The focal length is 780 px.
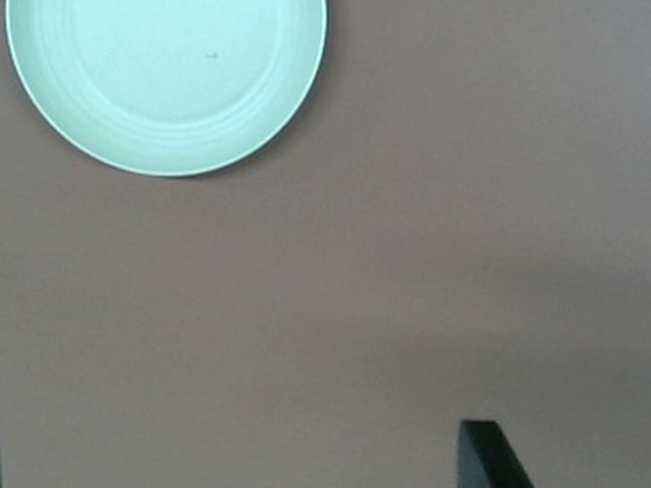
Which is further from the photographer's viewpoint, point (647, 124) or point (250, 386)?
point (250, 386)

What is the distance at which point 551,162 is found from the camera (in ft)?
1.926

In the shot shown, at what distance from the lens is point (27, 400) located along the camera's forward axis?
0.629 m

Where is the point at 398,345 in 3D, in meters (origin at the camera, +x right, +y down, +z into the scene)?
(0.055, 0.077, 0.621)

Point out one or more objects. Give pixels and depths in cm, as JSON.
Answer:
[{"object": "green plate", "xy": [166, 9], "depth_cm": 54.5}]

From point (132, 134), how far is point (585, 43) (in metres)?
0.339

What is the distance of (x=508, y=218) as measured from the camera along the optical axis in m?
0.597

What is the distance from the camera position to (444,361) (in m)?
0.624

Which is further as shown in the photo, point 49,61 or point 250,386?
point 250,386

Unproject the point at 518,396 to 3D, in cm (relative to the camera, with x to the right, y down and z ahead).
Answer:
(15.0, 11.7, 63.2)

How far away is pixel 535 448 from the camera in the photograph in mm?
642

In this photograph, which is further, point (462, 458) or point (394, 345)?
point (394, 345)

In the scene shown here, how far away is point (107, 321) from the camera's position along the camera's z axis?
2.012 ft

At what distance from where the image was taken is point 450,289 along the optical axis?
610 millimetres

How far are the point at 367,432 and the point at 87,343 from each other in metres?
0.232

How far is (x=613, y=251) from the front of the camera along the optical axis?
605 millimetres

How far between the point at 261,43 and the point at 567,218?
26.4cm

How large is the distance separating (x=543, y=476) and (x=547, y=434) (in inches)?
1.39
